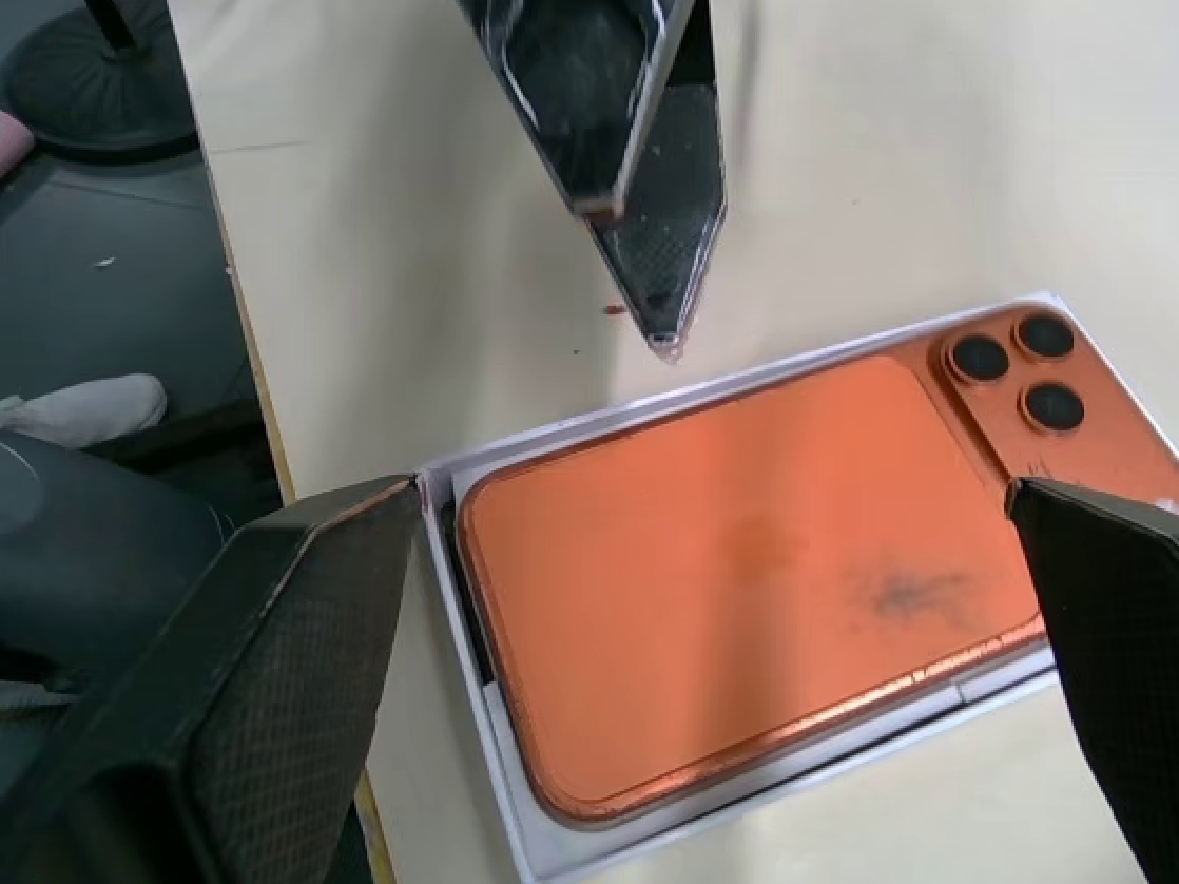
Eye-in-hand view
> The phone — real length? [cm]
~17.5 centimeters
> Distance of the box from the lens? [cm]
~16.5 centimeters
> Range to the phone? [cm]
~19.1 centimeters
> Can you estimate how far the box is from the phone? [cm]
~7.7 centimeters
